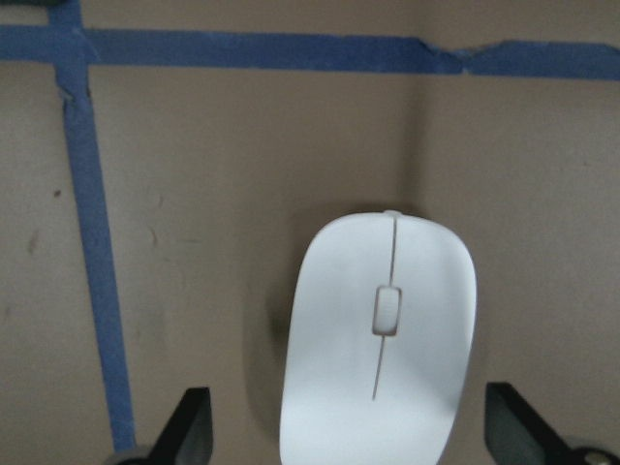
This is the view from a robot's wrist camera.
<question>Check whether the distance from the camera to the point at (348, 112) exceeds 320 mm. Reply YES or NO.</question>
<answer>NO</answer>
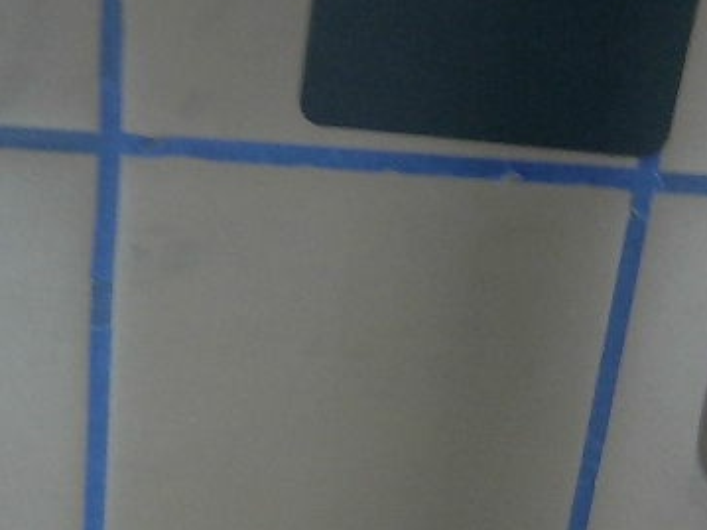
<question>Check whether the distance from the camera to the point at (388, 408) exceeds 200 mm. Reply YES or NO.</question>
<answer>YES</answer>
